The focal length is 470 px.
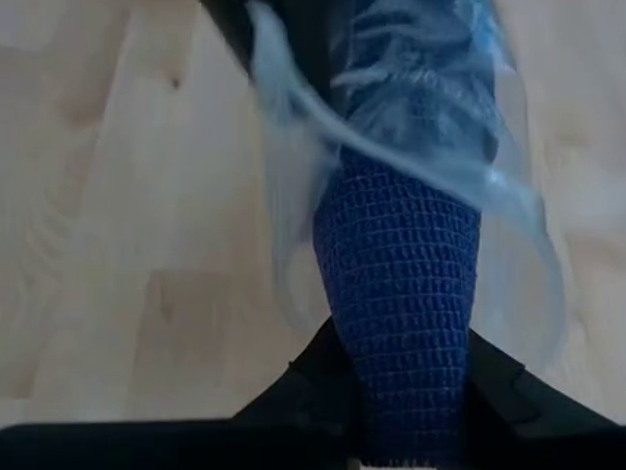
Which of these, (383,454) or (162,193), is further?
(162,193)

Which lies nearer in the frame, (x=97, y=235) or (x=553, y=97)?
(x=97, y=235)

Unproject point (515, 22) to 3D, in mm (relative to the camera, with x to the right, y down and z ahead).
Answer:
(179, -187, 405)

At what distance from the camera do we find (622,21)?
433 mm

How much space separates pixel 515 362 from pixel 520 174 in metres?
0.279

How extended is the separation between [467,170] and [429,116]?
1.2 centimetres

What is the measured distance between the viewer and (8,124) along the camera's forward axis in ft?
0.938

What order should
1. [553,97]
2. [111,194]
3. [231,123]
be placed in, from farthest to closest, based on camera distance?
[553,97]
[231,123]
[111,194]

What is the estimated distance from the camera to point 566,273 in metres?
0.296

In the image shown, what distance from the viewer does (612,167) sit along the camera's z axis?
0.346m

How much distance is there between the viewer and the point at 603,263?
30.4 cm

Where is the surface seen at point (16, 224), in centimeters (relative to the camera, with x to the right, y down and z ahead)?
(-15.6, -0.6, 26.0)

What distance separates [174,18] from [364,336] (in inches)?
13.22

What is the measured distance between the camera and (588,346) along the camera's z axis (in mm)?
275

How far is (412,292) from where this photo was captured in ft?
0.237

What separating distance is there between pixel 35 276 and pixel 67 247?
0.068ft

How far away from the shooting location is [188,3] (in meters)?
0.352

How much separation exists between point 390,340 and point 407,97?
42 mm

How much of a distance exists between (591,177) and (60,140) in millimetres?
359

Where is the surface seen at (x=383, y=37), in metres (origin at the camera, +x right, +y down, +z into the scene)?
(0.013, -0.035, 0.083)

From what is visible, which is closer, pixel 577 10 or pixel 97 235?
pixel 97 235

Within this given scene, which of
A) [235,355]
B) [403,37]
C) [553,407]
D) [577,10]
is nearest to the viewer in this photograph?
[553,407]

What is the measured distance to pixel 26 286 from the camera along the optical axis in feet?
0.805
